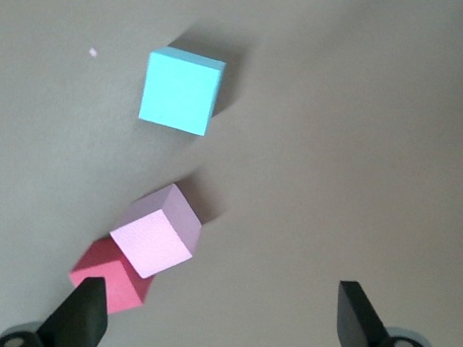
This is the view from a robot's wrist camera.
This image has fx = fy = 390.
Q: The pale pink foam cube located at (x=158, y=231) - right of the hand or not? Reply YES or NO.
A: NO
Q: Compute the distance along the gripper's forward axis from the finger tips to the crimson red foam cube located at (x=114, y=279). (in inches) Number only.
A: 9.2
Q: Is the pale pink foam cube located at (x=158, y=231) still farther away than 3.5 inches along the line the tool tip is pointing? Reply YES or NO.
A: YES
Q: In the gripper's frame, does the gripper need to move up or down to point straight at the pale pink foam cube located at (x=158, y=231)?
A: down
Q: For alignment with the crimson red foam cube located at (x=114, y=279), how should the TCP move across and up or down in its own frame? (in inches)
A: left: 5.0 / down: 3.5
